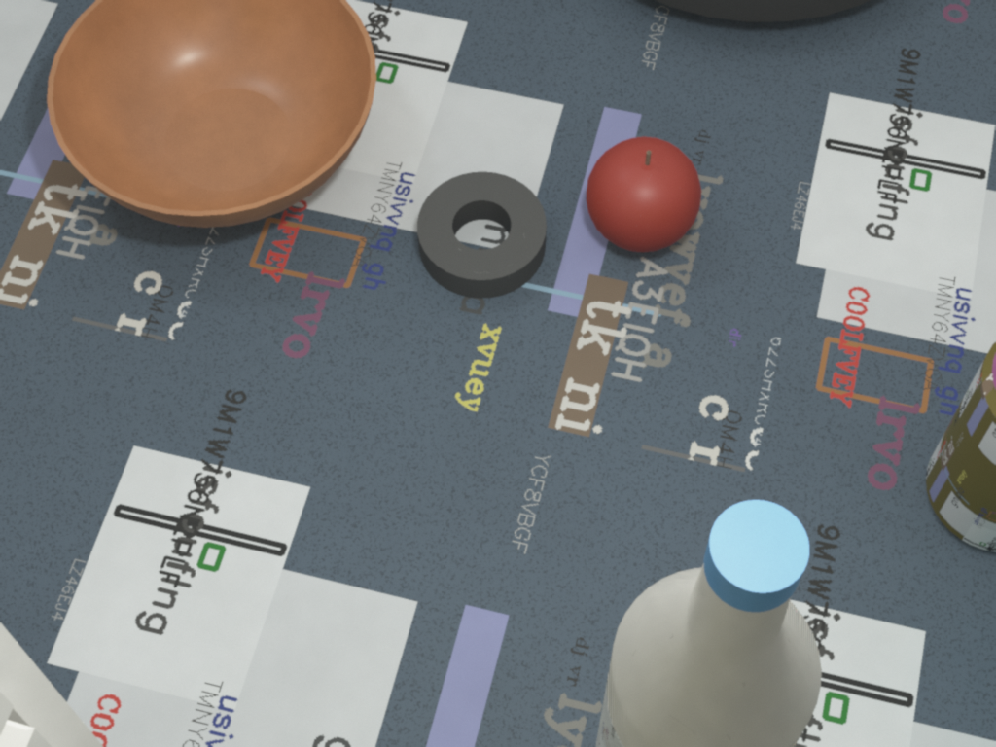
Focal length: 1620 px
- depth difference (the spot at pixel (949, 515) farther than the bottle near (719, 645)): 0.271m
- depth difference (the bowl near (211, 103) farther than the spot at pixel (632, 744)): 0.341m
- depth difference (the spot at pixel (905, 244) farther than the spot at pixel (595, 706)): 0.121m
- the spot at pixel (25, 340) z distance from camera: 0.868m
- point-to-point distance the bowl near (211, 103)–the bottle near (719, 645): 0.534m
